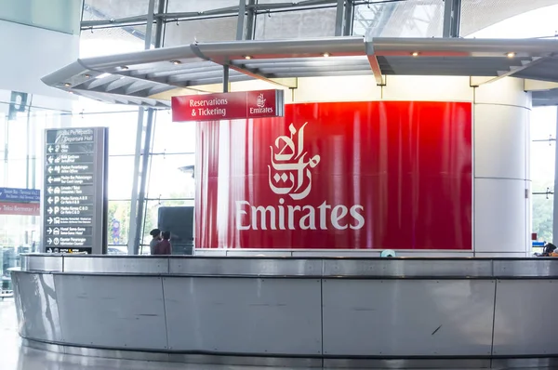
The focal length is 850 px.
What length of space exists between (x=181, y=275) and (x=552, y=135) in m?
15.6

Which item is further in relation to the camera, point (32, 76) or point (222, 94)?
point (32, 76)

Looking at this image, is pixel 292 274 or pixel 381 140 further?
pixel 381 140

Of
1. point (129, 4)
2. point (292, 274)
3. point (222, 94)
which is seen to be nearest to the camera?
point (292, 274)

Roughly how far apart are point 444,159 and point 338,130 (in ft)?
5.69

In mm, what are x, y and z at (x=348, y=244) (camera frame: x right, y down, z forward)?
(1099, 937, 13492)

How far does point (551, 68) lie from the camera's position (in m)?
12.6

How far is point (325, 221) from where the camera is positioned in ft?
44.7

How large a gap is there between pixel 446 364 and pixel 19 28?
15127 mm

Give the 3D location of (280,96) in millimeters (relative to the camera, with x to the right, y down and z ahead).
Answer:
(20, -1301, 12461)

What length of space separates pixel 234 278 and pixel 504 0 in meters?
8.16

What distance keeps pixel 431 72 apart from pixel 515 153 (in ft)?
7.36

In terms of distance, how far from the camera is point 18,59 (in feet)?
68.6

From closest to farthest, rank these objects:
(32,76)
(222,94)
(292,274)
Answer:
(292,274) → (222,94) → (32,76)

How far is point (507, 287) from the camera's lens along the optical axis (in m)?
9.77

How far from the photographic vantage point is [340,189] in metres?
13.6

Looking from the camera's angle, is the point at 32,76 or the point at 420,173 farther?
the point at 32,76

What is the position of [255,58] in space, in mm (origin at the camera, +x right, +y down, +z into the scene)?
(-330, -1769, 11852)

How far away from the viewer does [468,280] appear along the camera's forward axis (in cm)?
970

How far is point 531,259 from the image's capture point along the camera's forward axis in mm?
9797

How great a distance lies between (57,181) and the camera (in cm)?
1423

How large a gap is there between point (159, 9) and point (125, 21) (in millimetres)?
1768

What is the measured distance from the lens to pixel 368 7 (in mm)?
14523
